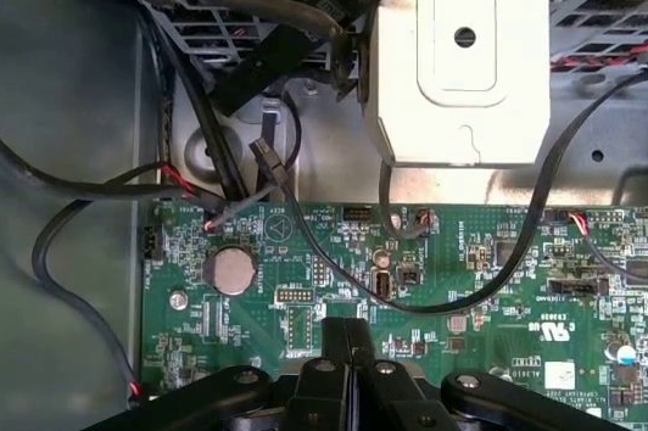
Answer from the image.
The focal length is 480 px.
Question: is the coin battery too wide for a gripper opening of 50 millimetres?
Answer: No

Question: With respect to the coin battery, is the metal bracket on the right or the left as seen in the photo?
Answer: Right

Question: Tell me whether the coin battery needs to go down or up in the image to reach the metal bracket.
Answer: Up

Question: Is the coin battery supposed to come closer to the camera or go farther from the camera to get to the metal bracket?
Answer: Closer

